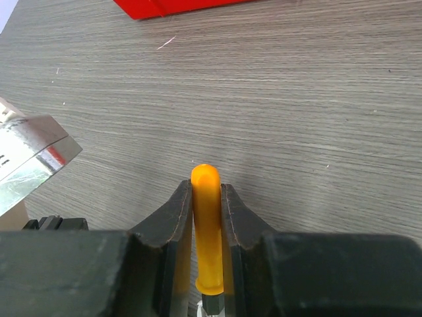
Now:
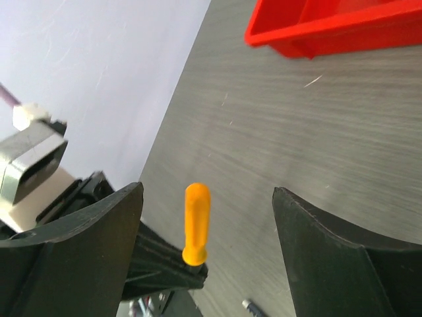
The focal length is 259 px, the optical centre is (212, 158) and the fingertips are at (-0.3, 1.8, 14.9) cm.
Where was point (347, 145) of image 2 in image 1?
[210, 108]
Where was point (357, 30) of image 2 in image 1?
out of view
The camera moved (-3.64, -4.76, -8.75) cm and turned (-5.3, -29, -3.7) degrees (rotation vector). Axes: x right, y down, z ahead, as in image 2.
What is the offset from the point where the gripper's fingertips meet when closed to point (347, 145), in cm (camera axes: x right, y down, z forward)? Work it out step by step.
In image 1: (210, 108)
Lens distortion: small
Without the rotation = (210, 108) rotated by (5.3, 29, 3.7) degrees = (360, 78)
Parallax in y = 78 − 145 = -67 px
Pixels from centre = 78 − 158 = -80 px
Depth = (focal length × move down − pixels from centre × move ahead) / parallax = (259 × (-4.76) − (-80) × (-8.75)) / (-67) = (-1232.84 − 700) / (-67) = -1932.84 / (-67) = 28.8 cm
Right of the camera ≈ 15.2 cm
Down from the camera ≈ -1.4 cm
Offset = (right, down, depth) − fingertips = (15.2, -1.4, 28.8) − (-0.3, 1.8, 14.9) = (15.5, -3.2, 13.9) cm
Would the fingertips close on that exact spot? no
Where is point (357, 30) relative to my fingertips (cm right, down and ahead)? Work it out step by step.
In image 1: out of view, so can't triangulate
Depth by eye ≈ 23.7 cm
Right of the camera ≈ 13.5 cm
Down from the camera ≈ -11.9 cm
Offset = (right, down, depth) − fingertips = (13.5, -11.9, 23.7) − (-0.3, 1.8, 14.9) = (13.8, -13.7, 8.8) cm
Would the fingertips close on that exact spot? no
